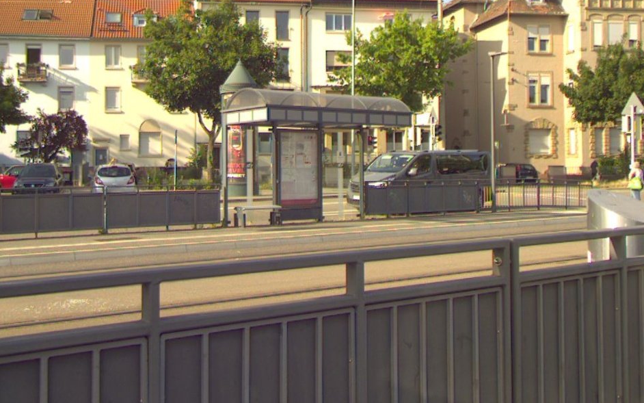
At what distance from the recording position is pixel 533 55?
54.0 m

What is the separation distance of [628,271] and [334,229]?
6.80 m

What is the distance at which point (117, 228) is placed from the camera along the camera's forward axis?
13286 mm

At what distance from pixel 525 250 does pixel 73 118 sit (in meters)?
34.4

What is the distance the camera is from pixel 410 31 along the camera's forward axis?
128 feet

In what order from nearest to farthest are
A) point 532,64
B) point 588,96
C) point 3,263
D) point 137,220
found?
point 3,263
point 137,220
point 588,96
point 532,64

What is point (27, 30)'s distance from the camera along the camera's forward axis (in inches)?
1723

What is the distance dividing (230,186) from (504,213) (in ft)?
41.3

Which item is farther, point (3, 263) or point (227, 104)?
point (227, 104)

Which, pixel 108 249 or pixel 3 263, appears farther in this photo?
pixel 108 249

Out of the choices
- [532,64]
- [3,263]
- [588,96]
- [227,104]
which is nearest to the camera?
[3,263]

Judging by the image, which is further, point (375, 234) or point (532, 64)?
point (532, 64)

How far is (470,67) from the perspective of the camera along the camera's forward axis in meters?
58.2

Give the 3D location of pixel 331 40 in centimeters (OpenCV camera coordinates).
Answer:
(63, -1146, 4979)

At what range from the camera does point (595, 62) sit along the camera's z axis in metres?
45.3

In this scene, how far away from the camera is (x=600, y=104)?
45392mm

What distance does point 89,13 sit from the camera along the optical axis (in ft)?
153

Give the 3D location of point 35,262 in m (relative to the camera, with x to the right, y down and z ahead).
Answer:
(-4.33, 0.90, 9.79)

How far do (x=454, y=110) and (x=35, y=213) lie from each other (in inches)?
1971

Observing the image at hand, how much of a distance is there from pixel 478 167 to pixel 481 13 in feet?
116

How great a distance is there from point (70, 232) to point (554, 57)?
49.0 meters

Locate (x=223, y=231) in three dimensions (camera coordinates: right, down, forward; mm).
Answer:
(-1831, 548, 12461)

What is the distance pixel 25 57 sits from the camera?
48.3 m
